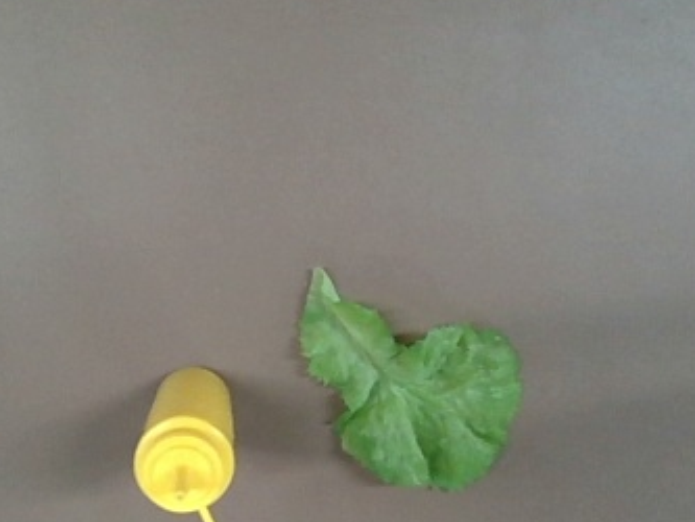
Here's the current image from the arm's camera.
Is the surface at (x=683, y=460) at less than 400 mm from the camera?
Nope.
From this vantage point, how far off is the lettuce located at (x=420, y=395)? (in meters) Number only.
0.520
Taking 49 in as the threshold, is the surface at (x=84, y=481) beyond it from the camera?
Nope.
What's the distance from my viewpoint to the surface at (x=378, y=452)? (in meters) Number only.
0.505
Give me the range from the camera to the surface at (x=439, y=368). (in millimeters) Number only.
519
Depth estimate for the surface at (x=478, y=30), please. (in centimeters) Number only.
51.9
